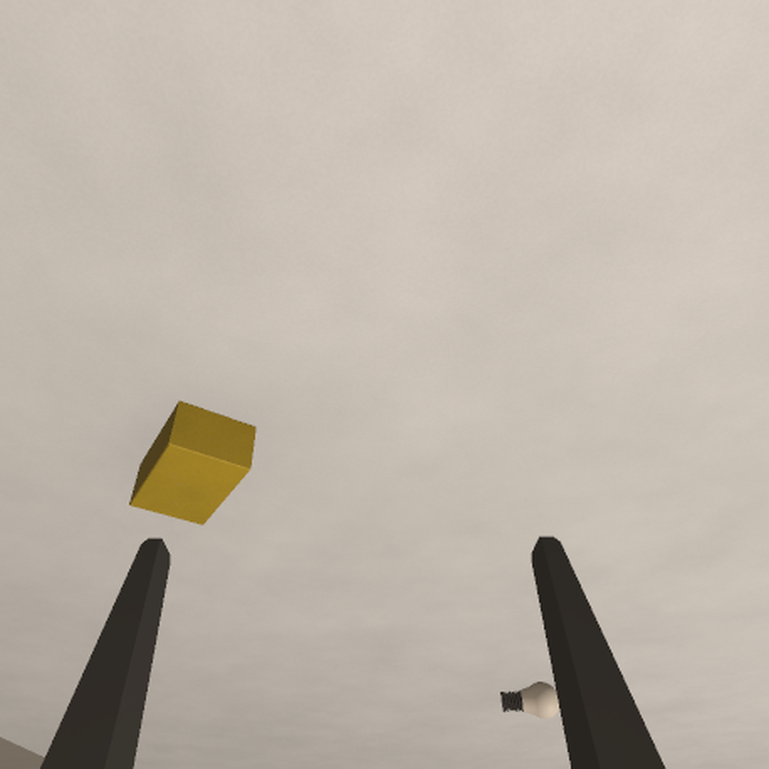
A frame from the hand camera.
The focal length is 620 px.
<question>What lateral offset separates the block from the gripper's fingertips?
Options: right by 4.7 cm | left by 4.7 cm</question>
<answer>left by 4.7 cm</answer>
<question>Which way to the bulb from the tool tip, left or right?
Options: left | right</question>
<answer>right</answer>
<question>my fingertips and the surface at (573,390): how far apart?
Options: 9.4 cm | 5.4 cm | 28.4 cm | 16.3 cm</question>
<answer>9.4 cm</answer>
